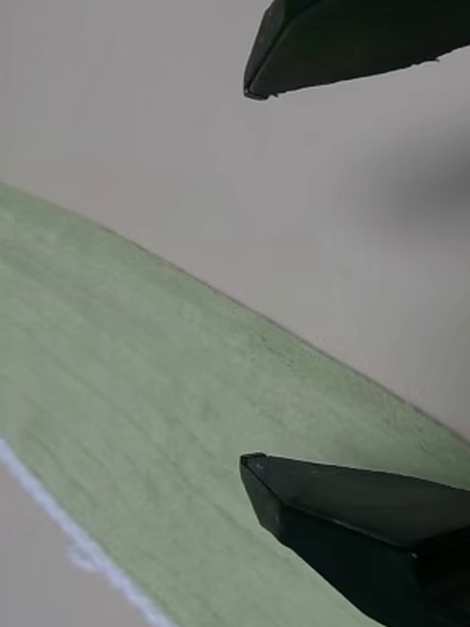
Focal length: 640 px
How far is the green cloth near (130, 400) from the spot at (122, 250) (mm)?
58
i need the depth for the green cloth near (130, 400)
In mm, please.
245
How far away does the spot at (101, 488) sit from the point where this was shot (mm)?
256
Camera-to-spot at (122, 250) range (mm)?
245
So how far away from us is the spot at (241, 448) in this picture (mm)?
209
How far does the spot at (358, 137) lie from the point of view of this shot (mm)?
187
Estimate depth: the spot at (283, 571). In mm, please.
198
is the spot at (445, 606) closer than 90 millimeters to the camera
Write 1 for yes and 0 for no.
1
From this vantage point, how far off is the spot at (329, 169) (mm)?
194
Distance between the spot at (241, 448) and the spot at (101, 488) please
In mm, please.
79
